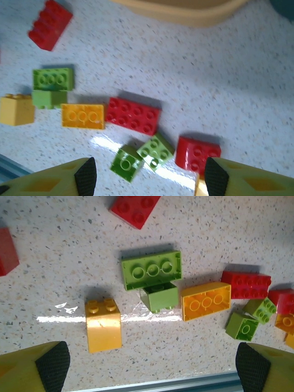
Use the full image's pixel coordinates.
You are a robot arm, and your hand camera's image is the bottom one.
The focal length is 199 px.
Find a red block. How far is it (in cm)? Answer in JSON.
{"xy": [246, 285], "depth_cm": 24.4}
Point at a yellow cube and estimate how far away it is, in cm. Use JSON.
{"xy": [104, 325], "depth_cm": 18.3}
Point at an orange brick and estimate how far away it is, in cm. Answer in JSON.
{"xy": [206, 301], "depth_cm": 23.1}
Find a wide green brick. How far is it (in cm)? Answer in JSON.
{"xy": [151, 270], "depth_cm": 20.9}
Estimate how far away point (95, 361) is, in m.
0.227
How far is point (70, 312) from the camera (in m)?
0.201
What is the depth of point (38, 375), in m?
0.069
